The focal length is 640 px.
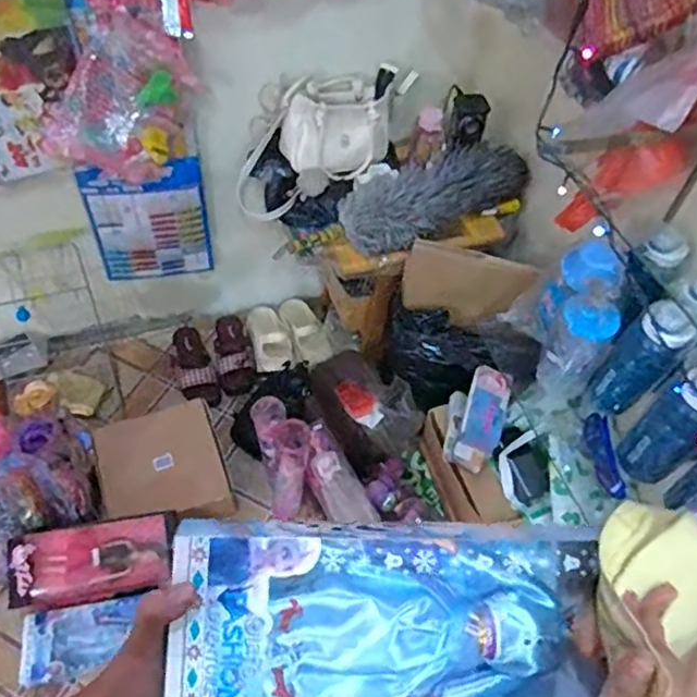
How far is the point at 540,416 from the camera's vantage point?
1179mm

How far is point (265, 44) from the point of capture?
1.211 meters

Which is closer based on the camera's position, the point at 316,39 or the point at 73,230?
the point at 316,39

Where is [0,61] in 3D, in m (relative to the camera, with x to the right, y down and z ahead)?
(-0.572, -0.472, 1.036)

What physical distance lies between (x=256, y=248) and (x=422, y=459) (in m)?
0.665

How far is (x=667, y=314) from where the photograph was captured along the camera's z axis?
823 mm

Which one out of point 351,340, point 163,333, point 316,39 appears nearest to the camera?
point 316,39

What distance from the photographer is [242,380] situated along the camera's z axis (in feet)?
5.393

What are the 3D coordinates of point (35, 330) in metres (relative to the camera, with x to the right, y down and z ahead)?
(-0.756, -0.044, 1.531)

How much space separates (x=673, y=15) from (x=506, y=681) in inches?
30.04

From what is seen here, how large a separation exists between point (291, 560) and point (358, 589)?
4.7 centimetres

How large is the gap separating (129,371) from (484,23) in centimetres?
120.4

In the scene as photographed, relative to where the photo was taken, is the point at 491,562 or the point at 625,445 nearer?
the point at 491,562

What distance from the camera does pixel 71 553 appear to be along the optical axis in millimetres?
1282

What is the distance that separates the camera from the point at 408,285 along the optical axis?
4.165 ft

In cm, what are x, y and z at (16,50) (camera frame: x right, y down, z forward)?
(-54.6, -49.1, 103.8)

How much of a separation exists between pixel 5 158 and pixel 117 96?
226mm

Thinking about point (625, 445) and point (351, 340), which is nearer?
point (625, 445)

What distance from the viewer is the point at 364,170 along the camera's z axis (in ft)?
4.328

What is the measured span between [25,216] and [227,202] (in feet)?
1.417

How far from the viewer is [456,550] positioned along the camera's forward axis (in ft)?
1.303

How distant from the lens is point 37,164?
117.6cm

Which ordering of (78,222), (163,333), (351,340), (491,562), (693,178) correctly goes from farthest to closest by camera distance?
(163,333), (351,340), (78,222), (693,178), (491,562)
